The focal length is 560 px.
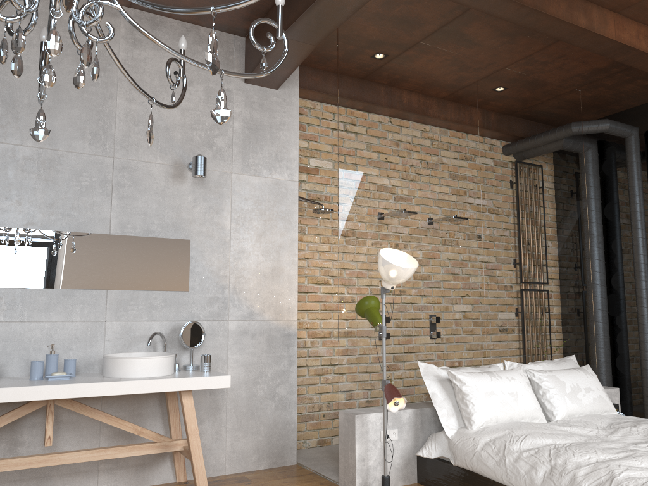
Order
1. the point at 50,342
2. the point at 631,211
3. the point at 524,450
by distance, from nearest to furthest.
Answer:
the point at 524,450, the point at 50,342, the point at 631,211

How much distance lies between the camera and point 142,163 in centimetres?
400

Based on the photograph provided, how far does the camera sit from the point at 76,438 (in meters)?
3.60

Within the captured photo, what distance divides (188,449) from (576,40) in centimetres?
394

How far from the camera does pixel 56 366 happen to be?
3.43m

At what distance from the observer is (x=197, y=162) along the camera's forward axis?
3977 millimetres

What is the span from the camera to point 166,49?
179 cm

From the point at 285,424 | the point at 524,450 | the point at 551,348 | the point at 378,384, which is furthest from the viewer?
the point at 551,348

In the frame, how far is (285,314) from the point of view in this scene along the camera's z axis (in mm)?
4427

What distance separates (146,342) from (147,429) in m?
0.59

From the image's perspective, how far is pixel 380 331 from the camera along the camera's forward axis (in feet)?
12.1

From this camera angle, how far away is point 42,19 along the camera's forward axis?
378 cm

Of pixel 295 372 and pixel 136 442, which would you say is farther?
pixel 295 372

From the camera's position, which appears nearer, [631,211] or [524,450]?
[524,450]

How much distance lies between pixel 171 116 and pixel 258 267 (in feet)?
4.29

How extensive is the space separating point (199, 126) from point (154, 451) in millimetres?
2315

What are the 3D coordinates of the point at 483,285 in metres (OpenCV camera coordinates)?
(1.32, 0.35, 4.65)

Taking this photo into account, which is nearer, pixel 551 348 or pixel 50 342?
pixel 50 342

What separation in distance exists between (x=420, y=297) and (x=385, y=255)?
2.54 feet

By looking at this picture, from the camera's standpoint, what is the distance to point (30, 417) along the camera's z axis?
3.49 metres

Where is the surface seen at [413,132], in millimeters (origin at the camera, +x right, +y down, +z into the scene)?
(711, -877, 4457)

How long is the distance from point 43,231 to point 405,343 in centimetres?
262

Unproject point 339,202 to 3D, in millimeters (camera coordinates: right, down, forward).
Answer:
(112, -294, 4039)
